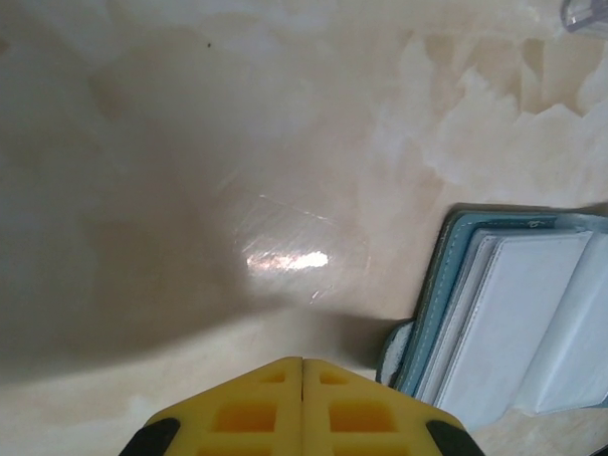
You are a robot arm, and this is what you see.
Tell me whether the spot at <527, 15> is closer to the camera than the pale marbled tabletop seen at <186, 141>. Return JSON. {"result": false}
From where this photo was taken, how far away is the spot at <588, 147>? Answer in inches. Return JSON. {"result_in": 5.8}
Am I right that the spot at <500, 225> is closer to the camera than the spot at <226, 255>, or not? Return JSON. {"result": false}
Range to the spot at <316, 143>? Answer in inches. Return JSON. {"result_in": 3.7}
